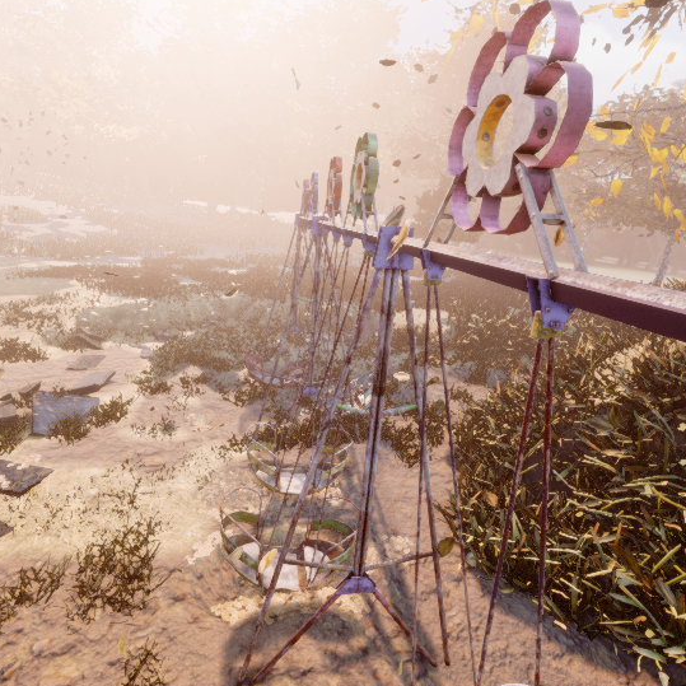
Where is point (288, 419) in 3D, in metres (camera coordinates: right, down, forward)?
(-1.83, 2.48, 13.33)

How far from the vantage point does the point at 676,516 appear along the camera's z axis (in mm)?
7317

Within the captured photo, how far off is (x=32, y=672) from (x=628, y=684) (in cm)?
858

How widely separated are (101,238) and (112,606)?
45167 mm

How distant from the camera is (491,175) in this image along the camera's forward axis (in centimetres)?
235

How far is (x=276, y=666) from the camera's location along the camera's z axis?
6.10m

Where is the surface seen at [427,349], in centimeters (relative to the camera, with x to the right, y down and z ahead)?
(69, 5, 344)

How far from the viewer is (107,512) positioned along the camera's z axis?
843cm

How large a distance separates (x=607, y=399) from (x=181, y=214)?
233ft

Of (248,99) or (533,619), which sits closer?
(533,619)

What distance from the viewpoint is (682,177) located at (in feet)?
158

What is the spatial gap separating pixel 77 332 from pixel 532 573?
19789 millimetres

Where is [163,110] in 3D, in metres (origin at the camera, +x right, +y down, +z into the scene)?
(-29.38, -38.04, 63.39)

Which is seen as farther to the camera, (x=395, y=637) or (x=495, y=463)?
(x=495, y=463)

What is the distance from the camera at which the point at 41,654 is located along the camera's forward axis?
18.9ft

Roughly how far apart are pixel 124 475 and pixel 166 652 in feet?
15.3

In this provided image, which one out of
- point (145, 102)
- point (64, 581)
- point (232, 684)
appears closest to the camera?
point (232, 684)

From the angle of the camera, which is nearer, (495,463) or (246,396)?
(495,463)

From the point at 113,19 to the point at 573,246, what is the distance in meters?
70.0

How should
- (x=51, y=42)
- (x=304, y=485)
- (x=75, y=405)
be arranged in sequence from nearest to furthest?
(x=304, y=485)
(x=75, y=405)
(x=51, y=42)

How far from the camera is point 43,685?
5.43 m

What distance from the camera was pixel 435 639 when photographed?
267 inches

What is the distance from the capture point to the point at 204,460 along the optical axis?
10.5m
